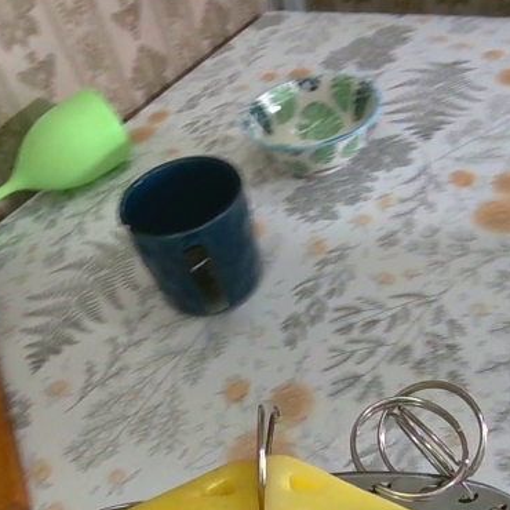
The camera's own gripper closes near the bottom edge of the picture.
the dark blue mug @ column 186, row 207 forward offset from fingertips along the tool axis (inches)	12.9
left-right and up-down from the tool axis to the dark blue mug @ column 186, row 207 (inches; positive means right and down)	[-2.1, 2.0]
